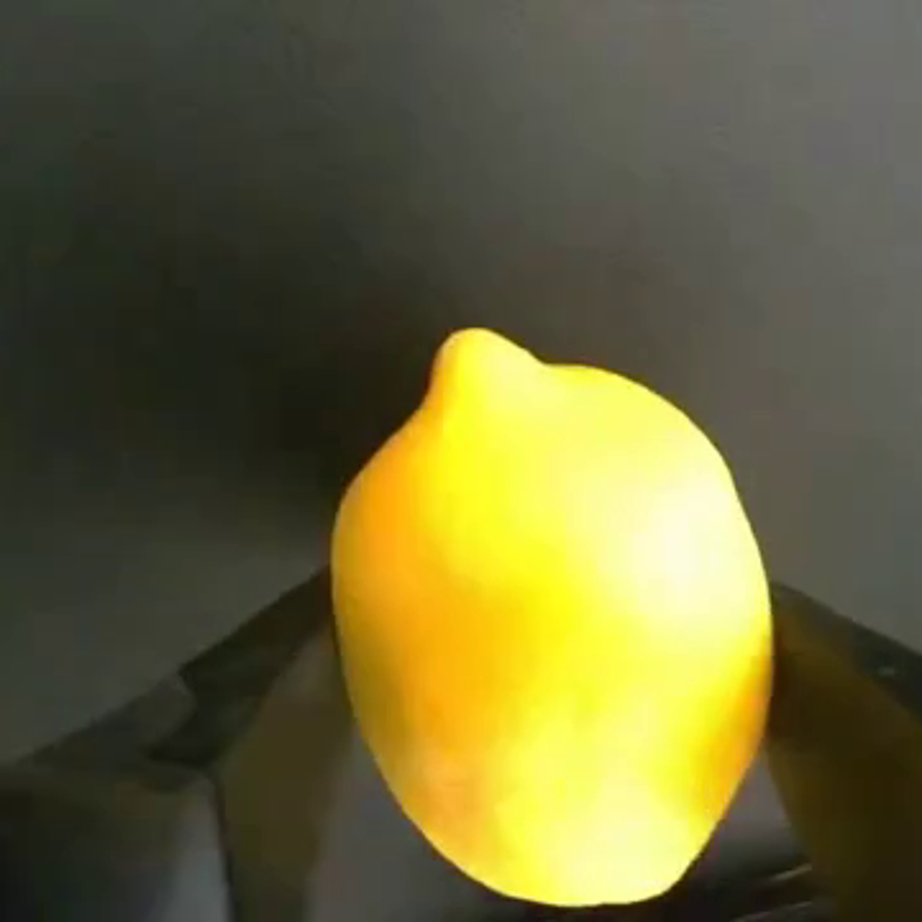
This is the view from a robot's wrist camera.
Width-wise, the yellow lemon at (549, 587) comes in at 2.1 in.
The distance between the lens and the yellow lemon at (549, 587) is 3.2 in.
